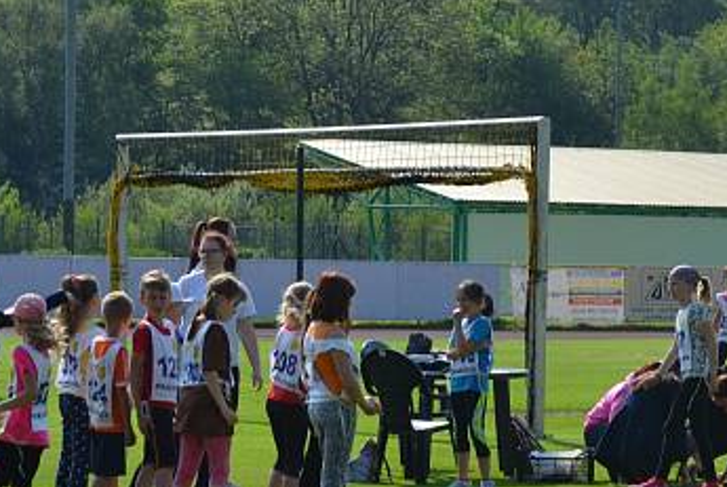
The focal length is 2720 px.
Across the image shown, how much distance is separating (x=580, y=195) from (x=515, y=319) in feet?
38.5

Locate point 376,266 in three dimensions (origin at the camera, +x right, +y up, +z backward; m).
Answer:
(0.31, -0.57, -66.95)

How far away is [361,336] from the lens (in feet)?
188

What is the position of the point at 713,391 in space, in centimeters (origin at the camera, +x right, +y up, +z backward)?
(295, -124, -2280)

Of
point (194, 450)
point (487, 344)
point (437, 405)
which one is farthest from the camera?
point (437, 405)

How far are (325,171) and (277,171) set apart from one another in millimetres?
525

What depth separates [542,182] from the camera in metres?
26.6

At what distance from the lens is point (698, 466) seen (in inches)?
909

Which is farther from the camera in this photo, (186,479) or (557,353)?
(557,353)

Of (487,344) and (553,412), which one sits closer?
(487,344)

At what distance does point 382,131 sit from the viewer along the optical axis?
91.4 feet

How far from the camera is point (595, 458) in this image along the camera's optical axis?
23.7 m

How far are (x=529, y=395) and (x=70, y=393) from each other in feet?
27.9

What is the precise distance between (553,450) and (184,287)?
6.04m

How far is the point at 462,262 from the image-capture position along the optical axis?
71057 mm

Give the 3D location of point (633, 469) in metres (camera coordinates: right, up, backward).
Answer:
(2.32, -1.94, -23.32)

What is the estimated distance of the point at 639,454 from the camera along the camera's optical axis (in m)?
23.4

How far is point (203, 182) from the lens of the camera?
30043mm

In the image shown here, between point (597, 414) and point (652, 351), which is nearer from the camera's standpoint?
point (597, 414)

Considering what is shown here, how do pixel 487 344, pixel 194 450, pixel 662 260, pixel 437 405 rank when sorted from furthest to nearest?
pixel 662 260 → pixel 437 405 → pixel 487 344 → pixel 194 450

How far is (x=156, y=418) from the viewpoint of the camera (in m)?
18.2

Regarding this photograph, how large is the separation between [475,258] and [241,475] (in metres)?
49.8

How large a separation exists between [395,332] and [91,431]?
136ft
